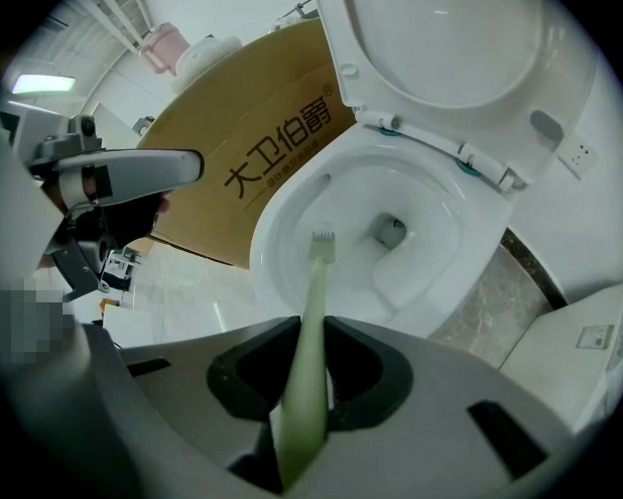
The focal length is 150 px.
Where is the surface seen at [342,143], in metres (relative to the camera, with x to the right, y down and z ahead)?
(0.067, -0.228, 0.285)

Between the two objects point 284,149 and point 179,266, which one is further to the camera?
point 179,266

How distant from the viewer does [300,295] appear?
0.281m

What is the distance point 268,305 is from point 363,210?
0.317 m

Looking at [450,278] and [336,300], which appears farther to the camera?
[336,300]

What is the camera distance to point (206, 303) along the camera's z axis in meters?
0.920

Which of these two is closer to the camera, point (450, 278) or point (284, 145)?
point (450, 278)

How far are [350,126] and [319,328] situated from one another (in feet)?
1.765

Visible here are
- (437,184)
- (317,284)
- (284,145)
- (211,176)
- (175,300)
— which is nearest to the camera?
(317,284)

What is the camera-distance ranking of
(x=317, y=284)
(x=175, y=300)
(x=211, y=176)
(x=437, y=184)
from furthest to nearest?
(x=175, y=300), (x=211, y=176), (x=437, y=184), (x=317, y=284)

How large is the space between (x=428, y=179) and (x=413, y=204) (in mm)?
76

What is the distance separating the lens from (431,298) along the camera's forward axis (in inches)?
5.90

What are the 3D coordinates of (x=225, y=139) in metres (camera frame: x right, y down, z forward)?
(-0.185, -0.234, 0.256)

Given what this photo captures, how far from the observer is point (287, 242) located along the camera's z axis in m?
0.329

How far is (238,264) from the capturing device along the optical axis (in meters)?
0.535

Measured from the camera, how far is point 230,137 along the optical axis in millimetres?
259

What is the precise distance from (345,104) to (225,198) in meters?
0.356

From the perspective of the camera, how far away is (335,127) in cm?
37.0

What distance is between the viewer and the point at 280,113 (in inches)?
10.93

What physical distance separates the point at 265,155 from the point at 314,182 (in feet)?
0.505

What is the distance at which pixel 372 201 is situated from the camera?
0.365 meters

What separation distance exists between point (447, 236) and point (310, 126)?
1.334 feet

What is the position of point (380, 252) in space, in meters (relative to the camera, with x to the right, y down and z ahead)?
(0.186, 0.009, 0.392)
